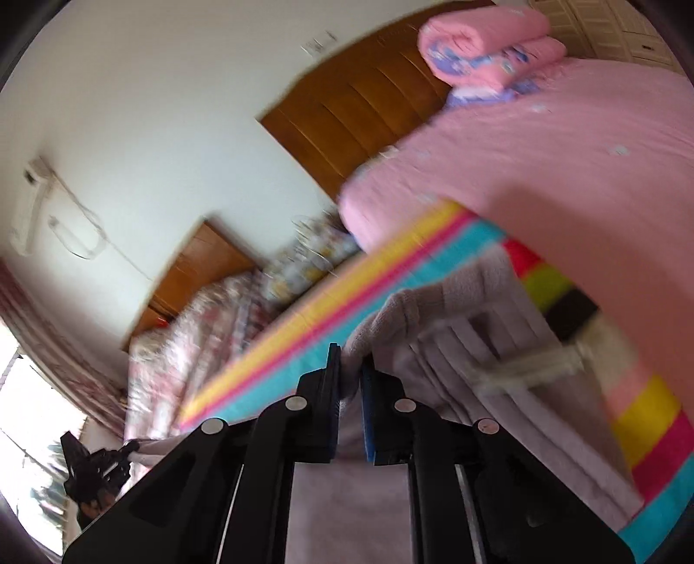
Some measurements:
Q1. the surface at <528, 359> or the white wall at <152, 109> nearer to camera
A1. the surface at <528, 359>

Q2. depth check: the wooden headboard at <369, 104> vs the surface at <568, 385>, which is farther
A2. the wooden headboard at <369, 104>

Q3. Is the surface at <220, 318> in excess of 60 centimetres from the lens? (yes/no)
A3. yes

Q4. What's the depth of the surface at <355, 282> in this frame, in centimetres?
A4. 44.2 centimetres

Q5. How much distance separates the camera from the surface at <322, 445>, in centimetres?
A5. 6.4 centimetres

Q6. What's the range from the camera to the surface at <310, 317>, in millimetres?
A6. 468 millimetres

